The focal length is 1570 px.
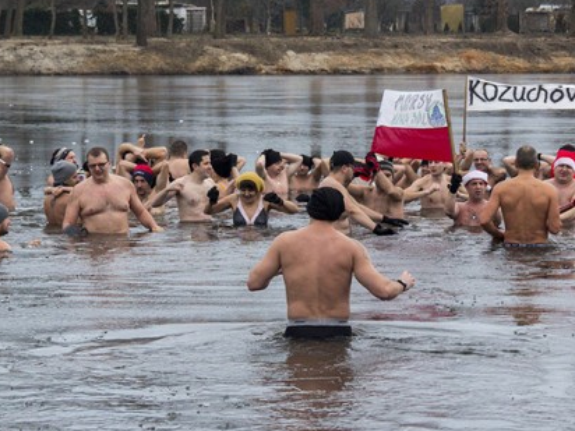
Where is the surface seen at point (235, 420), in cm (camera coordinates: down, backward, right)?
(118, -907, -30)

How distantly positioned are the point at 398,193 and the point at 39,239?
4085 mm

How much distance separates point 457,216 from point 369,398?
8.45m

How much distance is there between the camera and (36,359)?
10.6 metres

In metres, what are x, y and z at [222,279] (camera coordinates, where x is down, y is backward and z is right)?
(0.58, -14.12, -0.58)

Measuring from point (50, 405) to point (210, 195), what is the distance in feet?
28.0

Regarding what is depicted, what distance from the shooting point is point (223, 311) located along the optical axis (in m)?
12.3

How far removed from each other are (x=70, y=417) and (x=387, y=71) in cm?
5281

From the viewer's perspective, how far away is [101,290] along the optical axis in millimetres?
13351

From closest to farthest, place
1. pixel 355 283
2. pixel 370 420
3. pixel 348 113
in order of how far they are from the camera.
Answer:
pixel 370 420, pixel 355 283, pixel 348 113

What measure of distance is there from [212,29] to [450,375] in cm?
6676

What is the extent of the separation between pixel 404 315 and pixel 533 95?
9.43 meters

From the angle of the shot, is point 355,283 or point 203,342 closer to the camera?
point 203,342

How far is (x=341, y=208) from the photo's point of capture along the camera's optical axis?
1044 cm

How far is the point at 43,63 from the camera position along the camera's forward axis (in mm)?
58456

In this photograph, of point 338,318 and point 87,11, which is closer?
point 338,318

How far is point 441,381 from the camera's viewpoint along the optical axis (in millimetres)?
9973

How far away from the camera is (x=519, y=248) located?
15.4 m

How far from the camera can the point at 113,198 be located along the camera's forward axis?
16.1 metres

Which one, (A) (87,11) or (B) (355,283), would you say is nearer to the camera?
(B) (355,283)

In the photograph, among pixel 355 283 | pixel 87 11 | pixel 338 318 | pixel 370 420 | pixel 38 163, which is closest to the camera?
pixel 370 420

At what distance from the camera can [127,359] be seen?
1062 centimetres

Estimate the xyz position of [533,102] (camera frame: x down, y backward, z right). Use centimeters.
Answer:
(-150, -2085, 328)
